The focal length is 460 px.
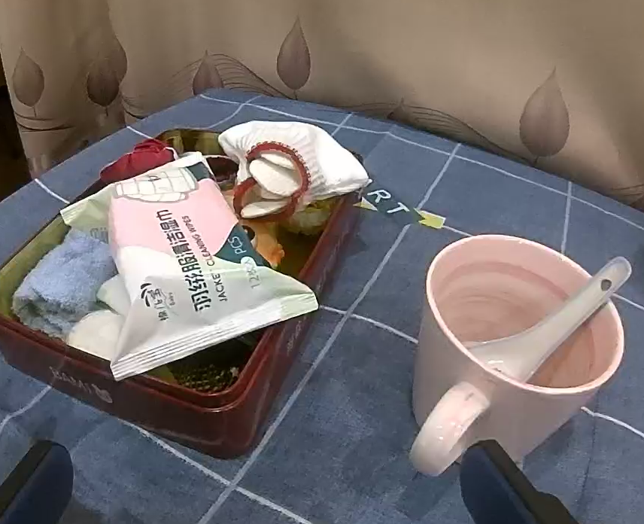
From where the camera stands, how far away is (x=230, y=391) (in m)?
0.178

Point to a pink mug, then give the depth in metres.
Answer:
(454, 370), 0.171 metres

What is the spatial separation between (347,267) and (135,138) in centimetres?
28.8

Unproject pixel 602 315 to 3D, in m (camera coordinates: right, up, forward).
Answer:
(0.135, -0.021, 0.190)

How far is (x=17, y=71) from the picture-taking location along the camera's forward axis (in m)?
0.530

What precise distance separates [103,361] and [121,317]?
0.167 feet

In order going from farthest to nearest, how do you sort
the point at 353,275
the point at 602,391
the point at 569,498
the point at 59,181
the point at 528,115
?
the point at 528,115 → the point at 59,181 → the point at 353,275 → the point at 602,391 → the point at 569,498

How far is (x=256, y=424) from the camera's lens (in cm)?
20.7

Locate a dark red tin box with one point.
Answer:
(192, 412)

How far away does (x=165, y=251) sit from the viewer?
0.642 ft

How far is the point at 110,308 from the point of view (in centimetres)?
24.5

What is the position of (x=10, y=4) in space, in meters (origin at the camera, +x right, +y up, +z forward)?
(-0.411, 0.375, 0.463)

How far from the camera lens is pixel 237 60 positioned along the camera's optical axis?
55.8 centimetres

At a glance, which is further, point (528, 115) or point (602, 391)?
point (528, 115)

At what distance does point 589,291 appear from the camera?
0.198 m

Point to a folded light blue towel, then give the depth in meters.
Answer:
[61, 281], 0.244 meters

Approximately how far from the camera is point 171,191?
0.228 metres

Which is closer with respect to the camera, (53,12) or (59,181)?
(59,181)

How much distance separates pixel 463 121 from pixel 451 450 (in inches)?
15.34

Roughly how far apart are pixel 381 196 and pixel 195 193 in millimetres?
199
